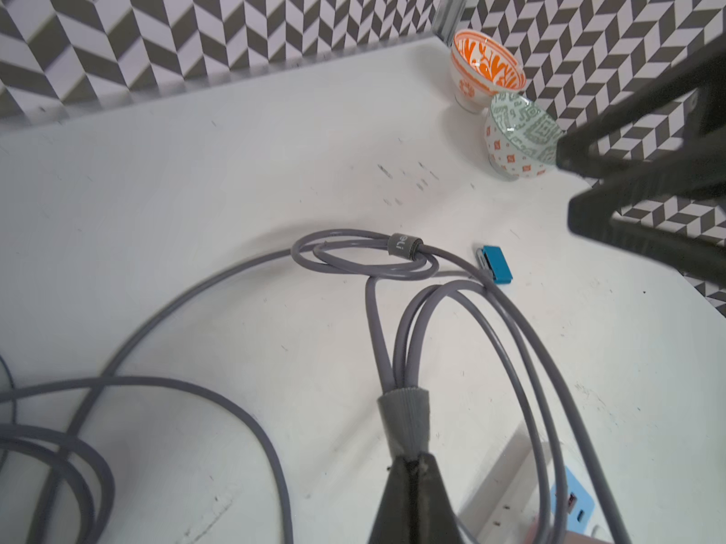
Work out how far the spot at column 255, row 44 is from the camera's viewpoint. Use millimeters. 355 mm
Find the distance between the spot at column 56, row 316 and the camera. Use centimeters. 21 cm
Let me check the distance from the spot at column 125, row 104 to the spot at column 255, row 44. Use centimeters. 14 cm
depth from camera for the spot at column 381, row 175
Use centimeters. 35 cm
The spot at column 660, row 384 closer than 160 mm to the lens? no
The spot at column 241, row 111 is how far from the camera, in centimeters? 35 cm
